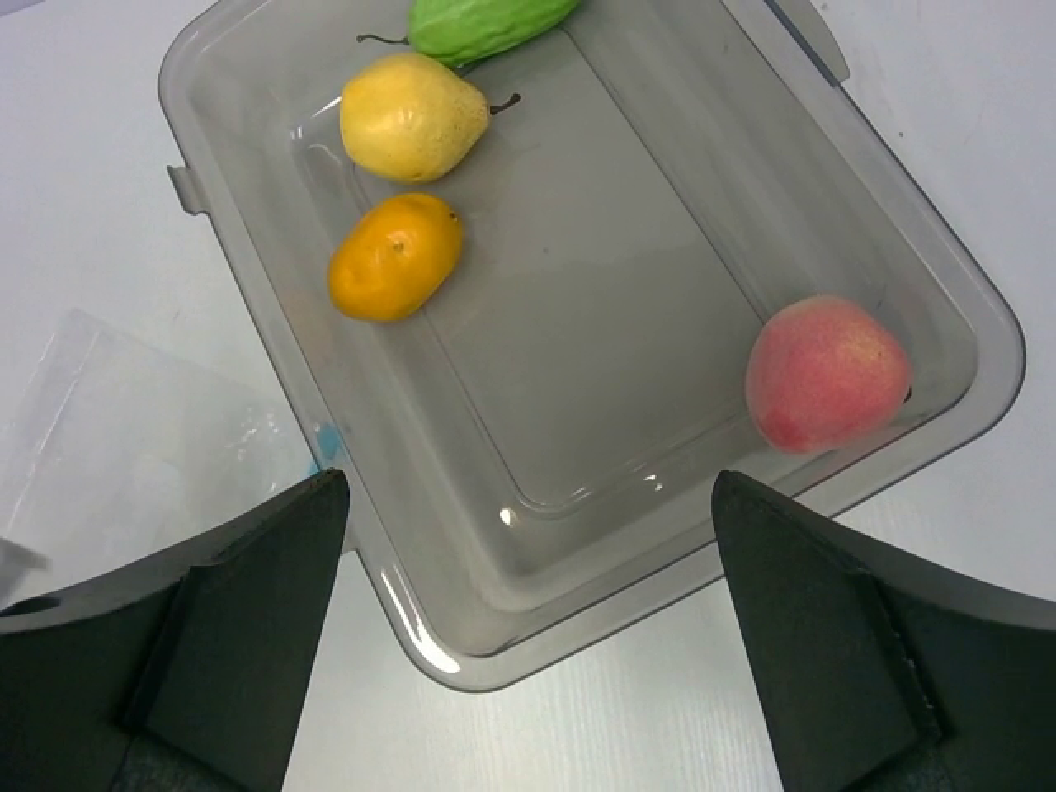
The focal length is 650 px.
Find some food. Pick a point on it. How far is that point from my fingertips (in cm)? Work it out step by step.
Where the fingertips would meet: at (526, 487), depth ≈ 14.9 cm
Food: at (830, 372), depth ≈ 28.9 cm
Ahead = object depth − fingertip depth = 28.9 − 14.9 = 14.0 cm
Right of the fingertips ≈ 13.5 cm
Down from the fingertips ≈ -3.3 cm
Total distance = √(ahead² + right² + down²) = √(14.0² + 13.5² + (-3.3)²) = 19.7 cm
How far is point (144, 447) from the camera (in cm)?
45.9
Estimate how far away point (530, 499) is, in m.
0.391
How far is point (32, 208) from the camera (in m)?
0.514
